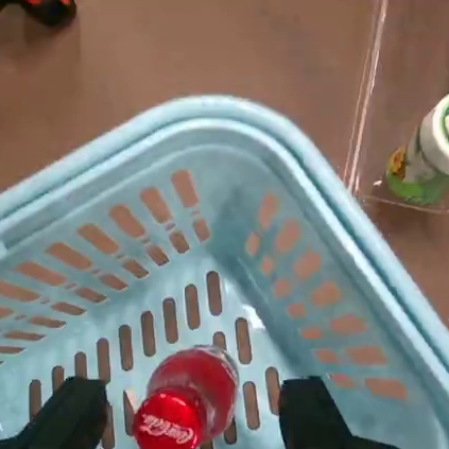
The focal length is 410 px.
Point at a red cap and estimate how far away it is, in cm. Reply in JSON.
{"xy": [170, 421], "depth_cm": 15.6}
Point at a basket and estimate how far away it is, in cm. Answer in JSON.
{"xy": [201, 225], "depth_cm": 30.0}
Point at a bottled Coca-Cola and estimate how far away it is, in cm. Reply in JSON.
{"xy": [187, 409], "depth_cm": 15.8}
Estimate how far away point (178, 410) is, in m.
0.16
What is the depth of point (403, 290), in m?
0.17
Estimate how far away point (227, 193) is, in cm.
25.0
